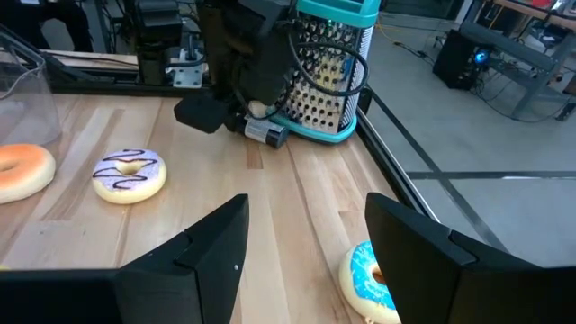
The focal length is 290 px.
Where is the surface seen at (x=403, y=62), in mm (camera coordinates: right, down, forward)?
(1392, -1174, 3426)

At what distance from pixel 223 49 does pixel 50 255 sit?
0.919ft

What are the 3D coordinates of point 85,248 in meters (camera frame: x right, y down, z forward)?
(-0.201, 0.087, 0.292)

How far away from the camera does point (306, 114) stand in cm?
46.8

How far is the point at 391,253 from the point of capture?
8.9 cm

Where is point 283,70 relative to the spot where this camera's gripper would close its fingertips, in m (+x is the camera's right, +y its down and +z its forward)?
(-0.012, -0.124, 0.227)

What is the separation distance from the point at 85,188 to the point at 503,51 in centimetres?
345.2

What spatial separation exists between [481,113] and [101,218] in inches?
120.46

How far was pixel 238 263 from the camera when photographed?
88 mm

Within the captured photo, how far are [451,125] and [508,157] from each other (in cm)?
46.1

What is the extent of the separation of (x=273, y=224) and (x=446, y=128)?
2.378 m

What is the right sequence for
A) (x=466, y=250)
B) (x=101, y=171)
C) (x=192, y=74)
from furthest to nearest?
1. (x=192, y=74)
2. (x=101, y=171)
3. (x=466, y=250)

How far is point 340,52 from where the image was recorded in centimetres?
41.1

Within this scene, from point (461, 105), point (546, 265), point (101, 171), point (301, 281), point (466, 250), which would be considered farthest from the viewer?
point (461, 105)

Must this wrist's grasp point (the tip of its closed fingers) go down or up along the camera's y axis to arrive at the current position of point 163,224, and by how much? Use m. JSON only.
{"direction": "down", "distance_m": 0.051}

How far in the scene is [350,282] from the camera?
280 mm

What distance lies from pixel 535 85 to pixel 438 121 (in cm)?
94.7

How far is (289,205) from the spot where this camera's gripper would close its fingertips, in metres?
0.269

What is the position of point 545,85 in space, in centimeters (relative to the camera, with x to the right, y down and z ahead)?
(220.5, -65.5, 245.1)

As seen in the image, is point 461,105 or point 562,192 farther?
point 461,105

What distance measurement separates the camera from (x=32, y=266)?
271 mm

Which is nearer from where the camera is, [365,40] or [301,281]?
[301,281]

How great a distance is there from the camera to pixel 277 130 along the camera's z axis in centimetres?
44.6

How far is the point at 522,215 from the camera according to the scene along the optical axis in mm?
1629

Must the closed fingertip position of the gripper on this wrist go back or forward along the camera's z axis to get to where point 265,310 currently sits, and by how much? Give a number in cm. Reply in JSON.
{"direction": "forward", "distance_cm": 16.4}

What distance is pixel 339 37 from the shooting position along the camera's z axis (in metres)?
0.401

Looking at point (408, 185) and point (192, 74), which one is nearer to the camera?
point (408, 185)
